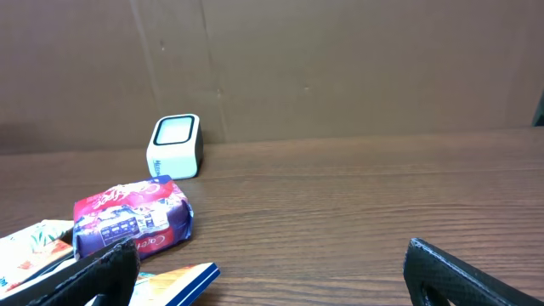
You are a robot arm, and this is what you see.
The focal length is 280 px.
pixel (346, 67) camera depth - 22 inches
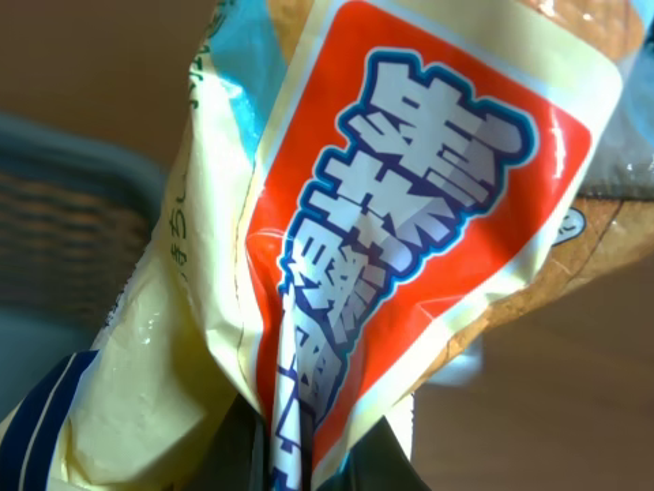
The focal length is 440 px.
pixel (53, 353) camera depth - 18 inches
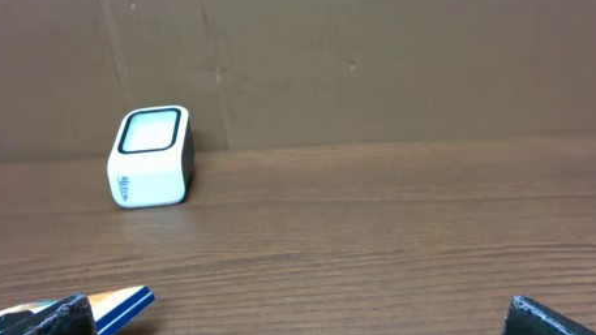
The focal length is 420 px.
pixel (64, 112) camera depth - 26 inches
